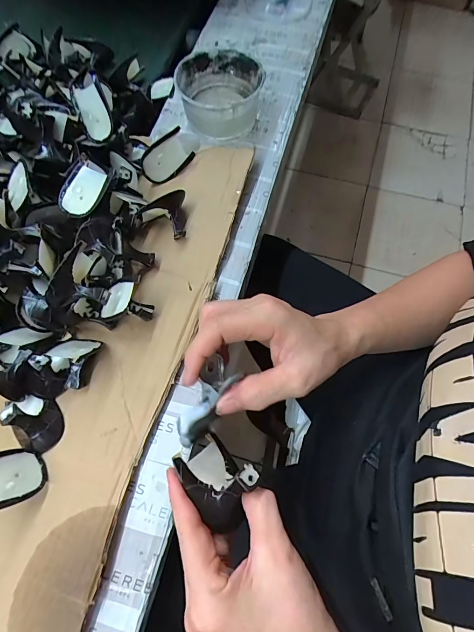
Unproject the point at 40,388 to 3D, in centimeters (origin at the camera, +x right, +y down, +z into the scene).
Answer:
(-20.2, 7.4, 36.2)

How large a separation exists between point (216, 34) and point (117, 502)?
69.7cm

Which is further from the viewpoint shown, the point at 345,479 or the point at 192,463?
the point at 345,479

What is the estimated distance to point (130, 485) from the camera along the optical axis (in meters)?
0.342

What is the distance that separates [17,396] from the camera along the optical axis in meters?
0.348

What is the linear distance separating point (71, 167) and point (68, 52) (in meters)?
0.298

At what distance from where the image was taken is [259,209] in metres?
0.460

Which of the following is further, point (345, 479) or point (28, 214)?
point (28, 214)

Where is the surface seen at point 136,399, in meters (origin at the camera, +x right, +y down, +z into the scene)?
(-0.102, 0.085, 0.359)

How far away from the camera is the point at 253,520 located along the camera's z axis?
0.238 metres

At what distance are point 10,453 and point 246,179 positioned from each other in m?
0.402

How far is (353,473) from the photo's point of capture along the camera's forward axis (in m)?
0.321

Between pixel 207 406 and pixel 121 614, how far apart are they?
0.717 ft

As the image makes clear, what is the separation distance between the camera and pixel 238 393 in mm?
241

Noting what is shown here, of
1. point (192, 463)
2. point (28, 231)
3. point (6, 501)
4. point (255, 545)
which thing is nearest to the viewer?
point (255, 545)

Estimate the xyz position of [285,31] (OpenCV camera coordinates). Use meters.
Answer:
(0.080, -0.472, 0.587)

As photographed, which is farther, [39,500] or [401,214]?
[401,214]

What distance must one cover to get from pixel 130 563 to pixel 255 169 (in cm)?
47.1

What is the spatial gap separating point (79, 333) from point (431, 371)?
13.51 inches

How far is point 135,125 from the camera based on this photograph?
53.2cm

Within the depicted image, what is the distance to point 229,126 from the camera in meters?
0.482

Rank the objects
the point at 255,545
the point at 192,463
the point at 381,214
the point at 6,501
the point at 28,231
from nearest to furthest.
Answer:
the point at 255,545, the point at 192,463, the point at 6,501, the point at 28,231, the point at 381,214

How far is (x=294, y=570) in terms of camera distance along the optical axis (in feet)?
0.712
